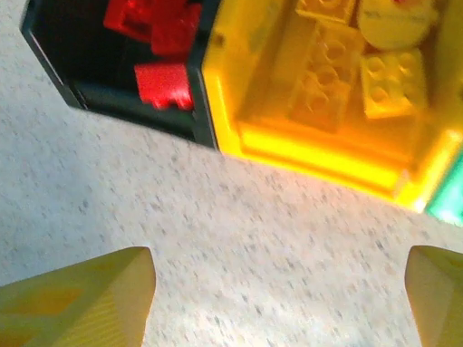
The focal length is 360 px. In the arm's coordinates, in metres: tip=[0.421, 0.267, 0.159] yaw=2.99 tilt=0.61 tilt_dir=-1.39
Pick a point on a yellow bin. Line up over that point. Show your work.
Yellow bin: pixel (396, 159)
Spot straight below the gripper: (327, 209)
Offset right in the image ≈ 0.041 m
Offset up in the image ≈ 0.031 m
Image right, in the arm's axes = (cos(yaw), sin(yaw)) = (cos(2.99), sin(2.99)) = (-0.989, 0.151)
Image up, in the arm's axes = (-sin(yaw), cos(yaw)) = (-0.151, -0.989)
Move = offset right × image right + offset up × image up = 0.041 × (-0.989, 0.151) + 0.031 × (-0.151, -0.989) = (-0.045, -0.024) m
Goal = tip + move = (0.421, 0.267) + (-0.045, -0.024) = (0.376, 0.243) m
Distance to move = √((-0.045)² + (-0.024)²) = 0.051 m
Lined up to begin with (within 0.02 m)? 0.051 ≥ 0.02, so no
